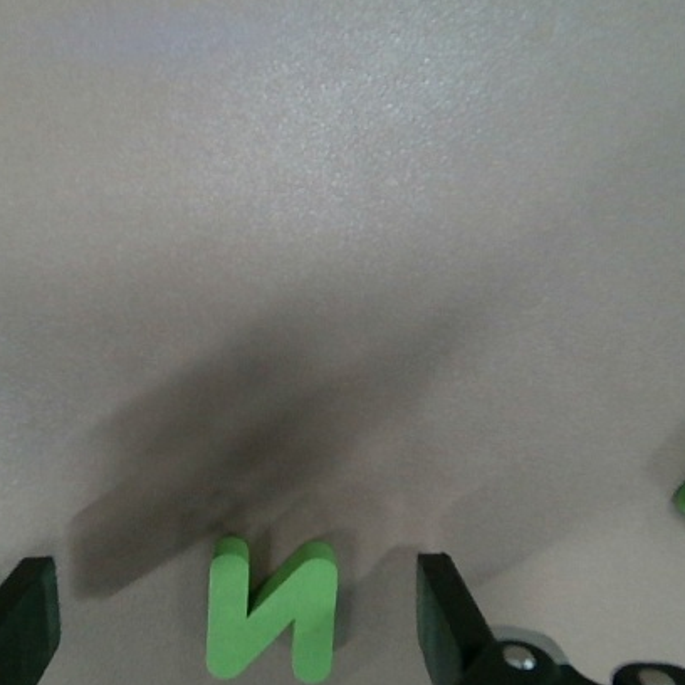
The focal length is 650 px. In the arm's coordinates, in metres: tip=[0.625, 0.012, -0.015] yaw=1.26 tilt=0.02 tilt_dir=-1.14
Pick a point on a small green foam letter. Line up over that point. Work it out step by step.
Small green foam letter: pixel (298, 598)
Where the gripper would land: (237, 568)
Error right in the image: about 0.015 m
Error up in the image: about 0.000 m
Image right, in the arm's axes = (cos(yaw), sin(yaw)) = (cos(1.26), sin(1.26)) = (0.306, 0.952)
Image up, in the arm's axes = (-sin(yaw), cos(yaw)) = (-0.952, 0.306)
Move = error right * image right + error up * image up = 0.015 * (0.306, 0.952) + 0.000 * (-0.952, 0.306) = (0.005, 0.014) m
Goal = tip + move = (0.625, 0.012) + (0.005, 0.014) = (0.630, 0.026) m
Length of the move = sqrt(0.005^2 + 0.014^2) = 0.015 m
Already lined up (within 0.02 m)? 0.015 < 0.02, so yes
